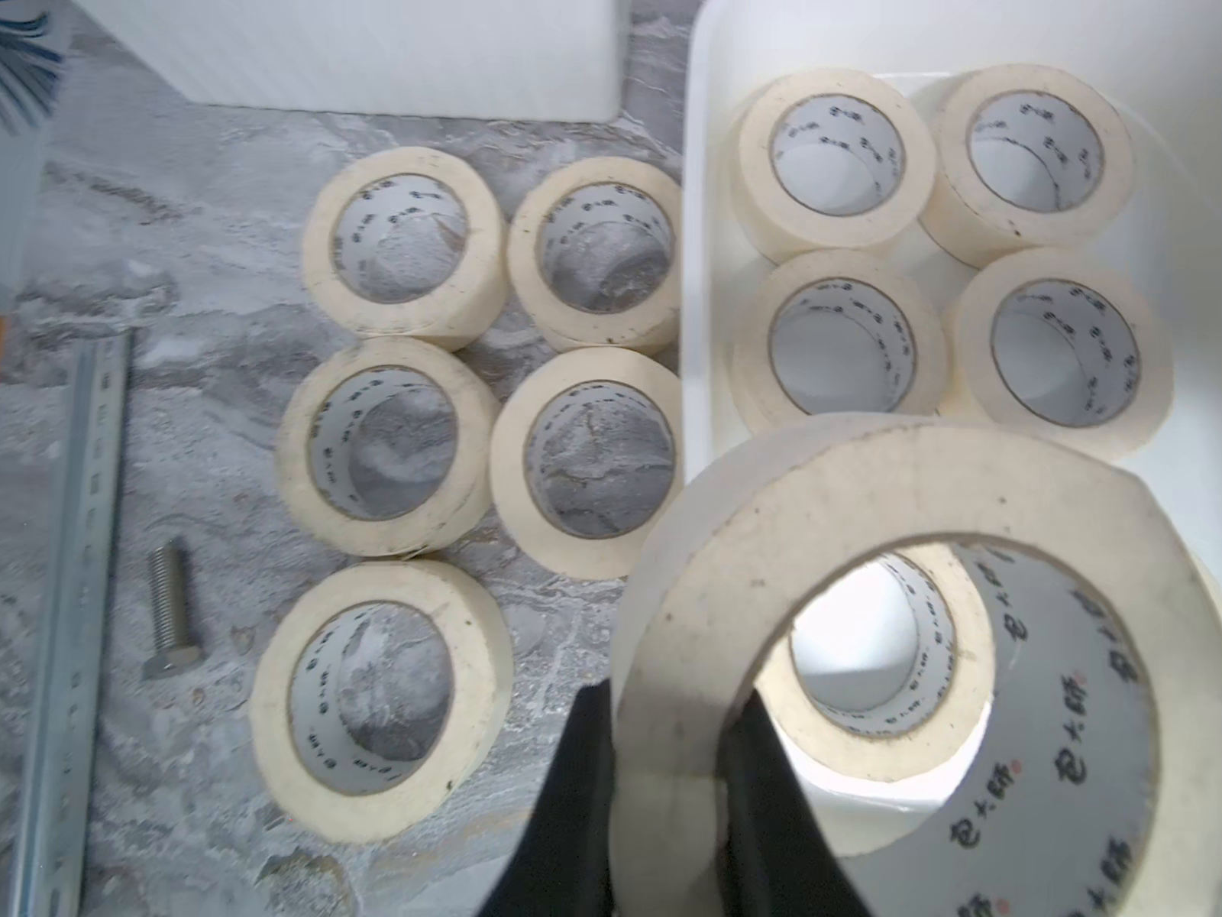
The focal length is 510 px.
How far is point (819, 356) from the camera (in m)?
0.32
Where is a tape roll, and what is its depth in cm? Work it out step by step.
Pixel: (355, 794)
Opposite edges: (291, 610), (465, 777)
Apparent size = sqrt((465 - 291)^2 + (777 - 610)^2) = 241 px
True size: about 11.5 cm
Distance from the camera = focal length * true size / apparent size = 510 * 11.5 / 241 = 24.3 cm
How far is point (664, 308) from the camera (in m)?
0.29
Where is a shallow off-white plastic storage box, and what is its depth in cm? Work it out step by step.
Pixel: (447, 59)
Opposite edges: (143, 60), (623, 60)
Apparent size = 623 - 143 = 480 px
True size: about 30.5 cm
Distance from the camera = focal length * true size / apparent size = 510 * 30.5 / 480 = 32.4 cm
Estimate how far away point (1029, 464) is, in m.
0.07
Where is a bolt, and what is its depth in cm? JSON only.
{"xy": [176, 654], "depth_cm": 26.6}
